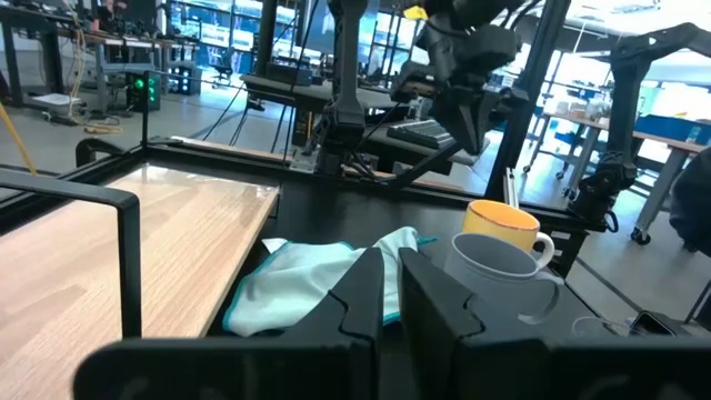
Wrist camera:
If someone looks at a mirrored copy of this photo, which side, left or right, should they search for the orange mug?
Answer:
left
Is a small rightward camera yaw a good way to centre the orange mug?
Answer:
yes
